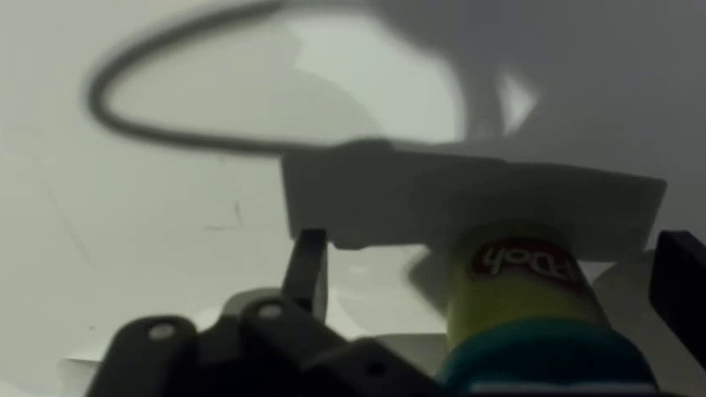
Is pixel x=665, y=107 at less than 6.8 cm from the camera? (Y/N)
N
Camera-to-pixel x=562, y=128 range? Answer in cm.
16.0
Depth to pixel x=515, y=303, please. Answer in cm.
14.1
